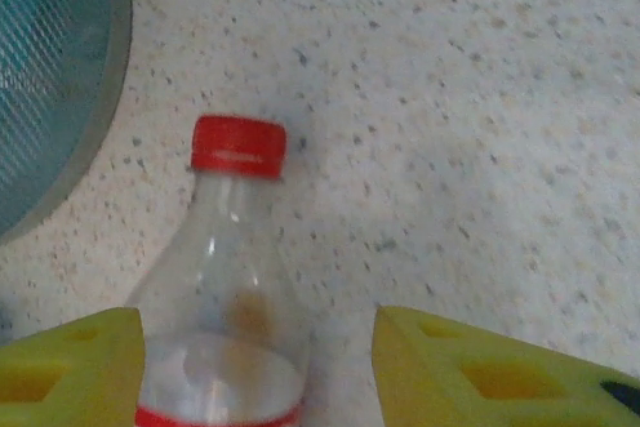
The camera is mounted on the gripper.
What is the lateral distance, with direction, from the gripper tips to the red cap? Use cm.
left by 0.7

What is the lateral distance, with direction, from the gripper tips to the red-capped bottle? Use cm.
left by 0.8

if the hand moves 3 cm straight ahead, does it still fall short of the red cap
Yep

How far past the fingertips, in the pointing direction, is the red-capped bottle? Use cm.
3.8

